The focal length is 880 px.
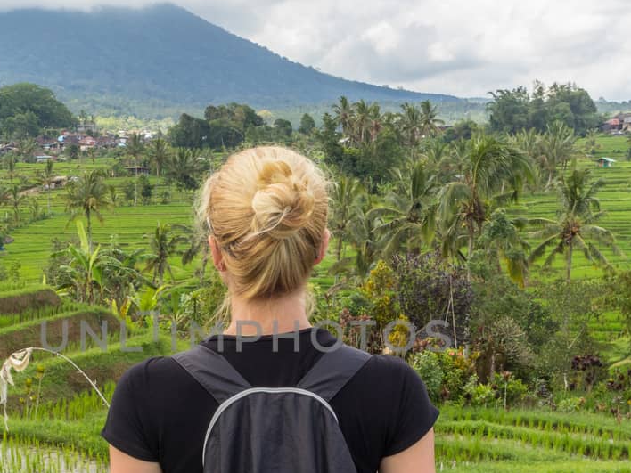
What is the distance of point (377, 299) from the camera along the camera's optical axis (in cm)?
1407

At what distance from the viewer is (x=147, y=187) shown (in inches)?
1717

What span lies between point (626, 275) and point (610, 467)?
31.8 feet

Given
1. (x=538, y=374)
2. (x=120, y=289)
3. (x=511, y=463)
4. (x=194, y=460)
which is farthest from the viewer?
(x=120, y=289)

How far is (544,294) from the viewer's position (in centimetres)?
1891

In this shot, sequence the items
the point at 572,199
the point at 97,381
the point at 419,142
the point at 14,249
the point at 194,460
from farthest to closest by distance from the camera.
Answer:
the point at 419,142 > the point at 14,249 > the point at 572,199 > the point at 97,381 > the point at 194,460

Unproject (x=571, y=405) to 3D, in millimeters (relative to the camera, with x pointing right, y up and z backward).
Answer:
(3452, -2309, -12041)

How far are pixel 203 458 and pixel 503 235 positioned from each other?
17082 mm

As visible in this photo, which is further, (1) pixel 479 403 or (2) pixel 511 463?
(1) pixel 479 403

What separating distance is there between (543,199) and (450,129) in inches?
594

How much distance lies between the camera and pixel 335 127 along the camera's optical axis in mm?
41210

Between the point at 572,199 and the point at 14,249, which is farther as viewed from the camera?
the point at 14,249

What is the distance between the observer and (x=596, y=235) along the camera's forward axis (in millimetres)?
21596

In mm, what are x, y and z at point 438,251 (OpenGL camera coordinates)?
(2785, -385, -20572)

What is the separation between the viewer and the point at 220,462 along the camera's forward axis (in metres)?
1.28

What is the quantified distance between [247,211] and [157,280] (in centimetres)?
2493

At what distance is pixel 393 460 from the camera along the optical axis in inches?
53.9

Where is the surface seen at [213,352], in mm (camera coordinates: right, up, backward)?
(-159, -181, -1351)

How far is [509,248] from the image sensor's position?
18.2m

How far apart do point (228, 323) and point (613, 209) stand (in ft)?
127

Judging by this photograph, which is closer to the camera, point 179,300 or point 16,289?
point 16,289

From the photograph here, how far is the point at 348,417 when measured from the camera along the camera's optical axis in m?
1.32

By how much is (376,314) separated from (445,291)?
1.60 meters
